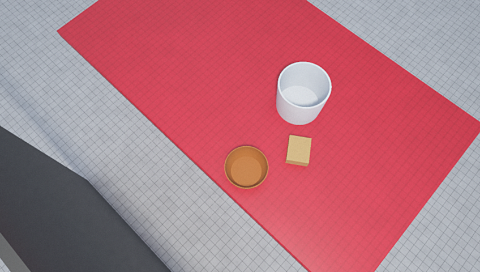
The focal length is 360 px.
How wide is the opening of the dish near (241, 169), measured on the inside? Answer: 101 mm
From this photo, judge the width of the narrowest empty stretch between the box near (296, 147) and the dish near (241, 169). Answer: 48 mm
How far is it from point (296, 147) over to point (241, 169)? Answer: 145 mm
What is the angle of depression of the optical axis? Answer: 69°
